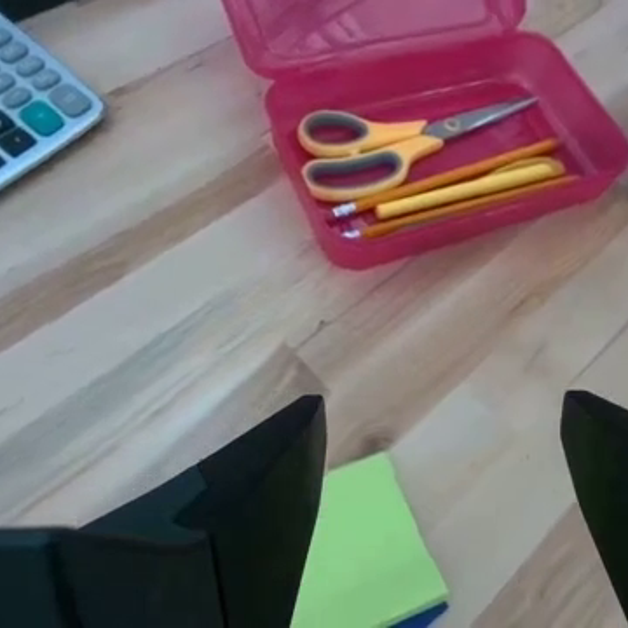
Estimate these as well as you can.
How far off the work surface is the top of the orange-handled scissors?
1.5 centimeters

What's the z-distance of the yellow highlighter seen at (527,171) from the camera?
38.8 centimeters

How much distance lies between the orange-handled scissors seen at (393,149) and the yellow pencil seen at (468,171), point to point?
5.4 centimeters

